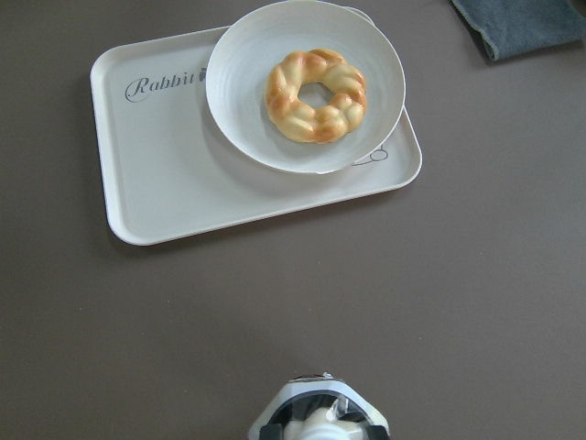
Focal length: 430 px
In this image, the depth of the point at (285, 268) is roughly 395 mm.
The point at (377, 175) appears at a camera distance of 424 mm.
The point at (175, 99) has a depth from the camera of 442 mm.
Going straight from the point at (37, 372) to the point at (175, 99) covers 284 mm.
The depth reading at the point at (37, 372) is 361 mm.
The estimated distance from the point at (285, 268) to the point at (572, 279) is 272 mm.
